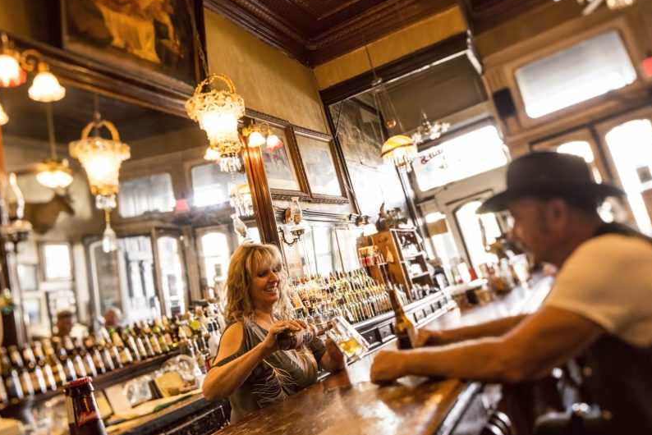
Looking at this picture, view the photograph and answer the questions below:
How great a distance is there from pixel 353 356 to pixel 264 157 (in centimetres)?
277

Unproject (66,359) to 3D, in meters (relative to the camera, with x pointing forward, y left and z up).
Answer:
(2.49, 1.40, -0.77)

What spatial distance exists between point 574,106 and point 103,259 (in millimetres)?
6960

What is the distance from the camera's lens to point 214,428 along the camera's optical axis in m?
2.99

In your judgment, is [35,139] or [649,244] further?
[35,139]

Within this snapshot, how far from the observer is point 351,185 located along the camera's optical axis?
6288mm

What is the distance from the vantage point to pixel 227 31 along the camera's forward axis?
4787 millimetres

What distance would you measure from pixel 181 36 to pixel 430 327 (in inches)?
119

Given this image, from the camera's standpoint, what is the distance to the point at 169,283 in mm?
3218

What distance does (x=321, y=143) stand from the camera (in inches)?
235

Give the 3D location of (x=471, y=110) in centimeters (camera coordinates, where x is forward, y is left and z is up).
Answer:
(915, -302, 221)

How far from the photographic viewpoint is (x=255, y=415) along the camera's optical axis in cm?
173

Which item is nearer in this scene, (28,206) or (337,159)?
(28,206)

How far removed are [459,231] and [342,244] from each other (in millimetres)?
6442

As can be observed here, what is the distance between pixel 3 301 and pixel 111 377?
0.77 metres

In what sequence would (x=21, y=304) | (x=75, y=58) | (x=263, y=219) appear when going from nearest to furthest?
1. (x=21, y=304)
2. (x=75, y=58)
3. (x=263, y=219)

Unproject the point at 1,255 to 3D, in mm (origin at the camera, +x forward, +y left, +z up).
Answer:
(2294, 1603, -191)

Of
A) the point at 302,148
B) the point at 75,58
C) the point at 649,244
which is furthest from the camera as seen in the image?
the point at 302,148

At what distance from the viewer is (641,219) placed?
658cm

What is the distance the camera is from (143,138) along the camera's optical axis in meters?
3.38

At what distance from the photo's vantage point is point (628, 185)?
655cm

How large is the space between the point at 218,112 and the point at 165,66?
0.78 m

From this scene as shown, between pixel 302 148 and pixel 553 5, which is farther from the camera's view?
pixel 553 5
